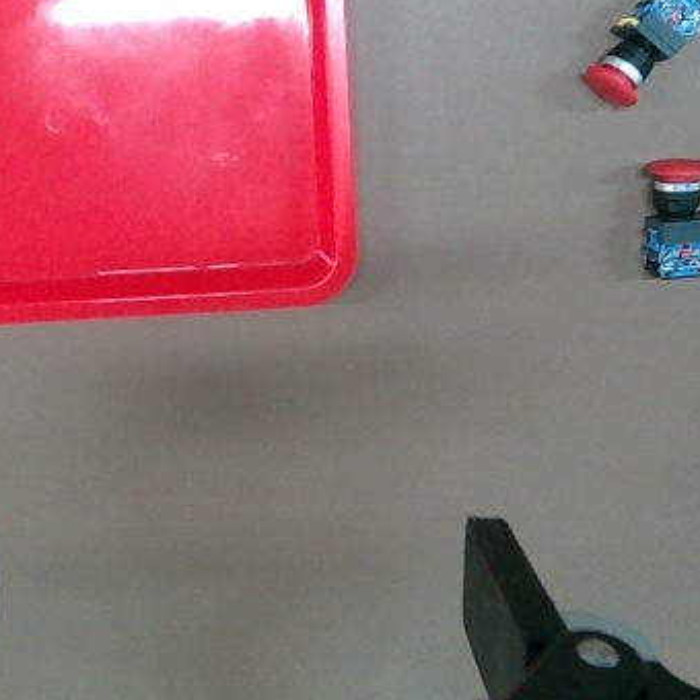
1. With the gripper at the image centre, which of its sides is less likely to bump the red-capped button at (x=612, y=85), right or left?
left
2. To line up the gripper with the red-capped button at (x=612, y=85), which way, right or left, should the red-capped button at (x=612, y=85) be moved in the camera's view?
left
